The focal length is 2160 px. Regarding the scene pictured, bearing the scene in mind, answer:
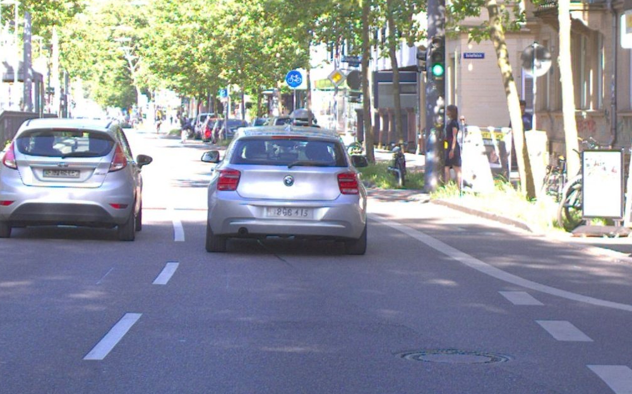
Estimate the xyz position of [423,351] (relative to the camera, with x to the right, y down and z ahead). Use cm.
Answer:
(72, 103, 1455)

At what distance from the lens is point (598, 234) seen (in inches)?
1117

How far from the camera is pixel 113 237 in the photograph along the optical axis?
89.0ft

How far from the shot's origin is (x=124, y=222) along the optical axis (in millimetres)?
24731

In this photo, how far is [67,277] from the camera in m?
20.1

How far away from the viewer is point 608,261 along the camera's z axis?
24417 millimetres

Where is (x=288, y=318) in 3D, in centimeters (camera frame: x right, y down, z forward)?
(-21, 92, 1660)

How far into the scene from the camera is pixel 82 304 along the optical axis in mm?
17146

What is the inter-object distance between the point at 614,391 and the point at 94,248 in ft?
41.9

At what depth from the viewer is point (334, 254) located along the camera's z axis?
960 inches

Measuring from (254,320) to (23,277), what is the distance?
4.17 meters

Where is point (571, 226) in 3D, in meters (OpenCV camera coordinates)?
(3.57, 0.41, 30.29)

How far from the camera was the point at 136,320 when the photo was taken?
1615 cm

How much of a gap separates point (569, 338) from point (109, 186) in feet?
33.4

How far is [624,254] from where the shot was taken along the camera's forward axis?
83.6ft
